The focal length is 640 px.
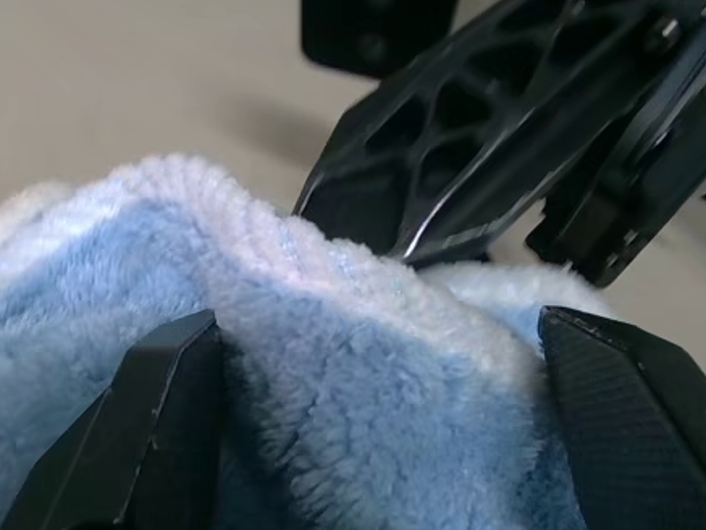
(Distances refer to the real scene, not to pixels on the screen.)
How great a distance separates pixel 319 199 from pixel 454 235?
0.067 ft

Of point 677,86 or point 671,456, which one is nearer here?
point 671,456

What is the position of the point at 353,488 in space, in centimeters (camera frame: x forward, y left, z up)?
(8.0, 0.0, -2.8)

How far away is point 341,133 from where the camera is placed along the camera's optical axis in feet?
0.333

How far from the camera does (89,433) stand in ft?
0.213

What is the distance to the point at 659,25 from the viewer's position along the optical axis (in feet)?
0.362

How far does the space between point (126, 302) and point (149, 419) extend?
0.034m

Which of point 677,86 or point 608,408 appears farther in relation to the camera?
point 677,86

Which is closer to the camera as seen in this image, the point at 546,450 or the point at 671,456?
the point at 671,456

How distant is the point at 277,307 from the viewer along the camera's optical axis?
0.088 m

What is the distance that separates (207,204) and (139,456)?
5.0 centimetres

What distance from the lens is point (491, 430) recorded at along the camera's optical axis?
89mm

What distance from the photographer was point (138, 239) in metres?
0.101

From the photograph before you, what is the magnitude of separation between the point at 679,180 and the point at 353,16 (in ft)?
0.261

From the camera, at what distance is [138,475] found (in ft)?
0.198

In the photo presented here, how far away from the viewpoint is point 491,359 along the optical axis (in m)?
0.094

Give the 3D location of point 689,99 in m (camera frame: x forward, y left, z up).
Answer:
(0.114, -0.059, 0.029)

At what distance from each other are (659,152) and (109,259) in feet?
0.314

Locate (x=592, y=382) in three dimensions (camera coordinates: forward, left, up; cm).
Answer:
(8.5, -3.1, -1.6)

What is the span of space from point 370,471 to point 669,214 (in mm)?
71

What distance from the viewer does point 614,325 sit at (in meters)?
0.088
